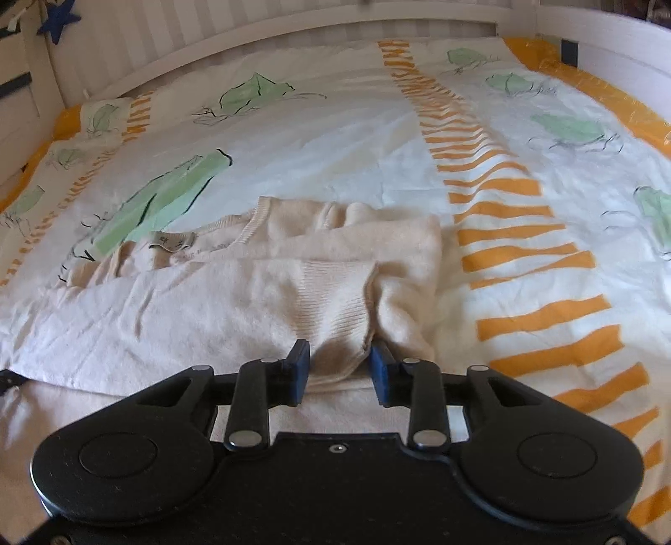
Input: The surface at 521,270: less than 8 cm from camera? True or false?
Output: false
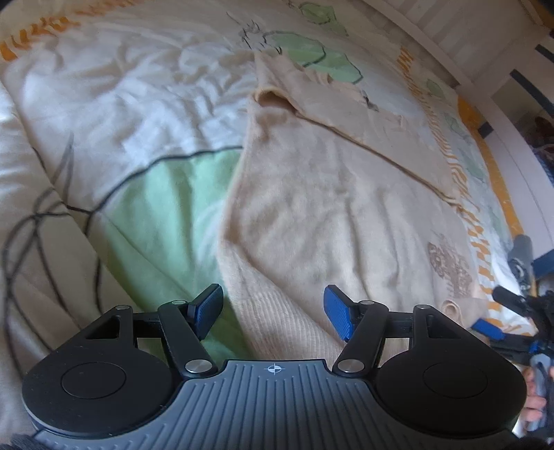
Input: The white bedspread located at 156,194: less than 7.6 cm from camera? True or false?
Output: false
